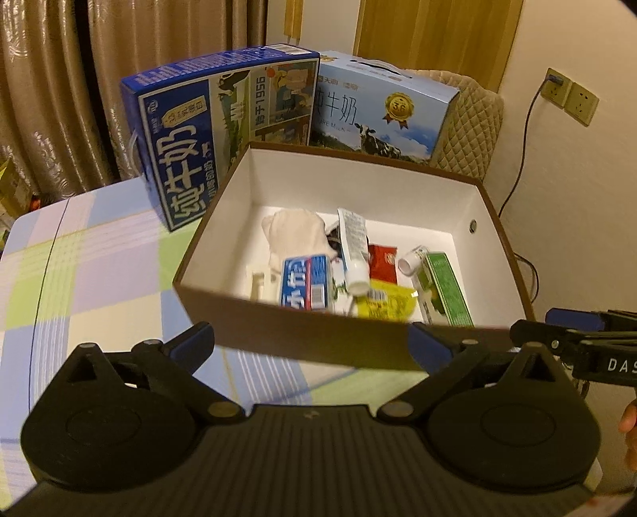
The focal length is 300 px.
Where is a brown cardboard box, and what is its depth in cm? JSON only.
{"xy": [302, 338], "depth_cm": 25.9}
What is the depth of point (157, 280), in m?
0.36
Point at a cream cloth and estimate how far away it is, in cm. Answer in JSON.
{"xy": [296, 235], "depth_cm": 36.4}
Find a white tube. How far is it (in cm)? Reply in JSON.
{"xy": [354, 248], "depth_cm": 36.1}
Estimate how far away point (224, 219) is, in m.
0.34
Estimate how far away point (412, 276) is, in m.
0.38
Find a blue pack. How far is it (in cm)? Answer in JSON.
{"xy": [304, 284], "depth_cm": 31.1}
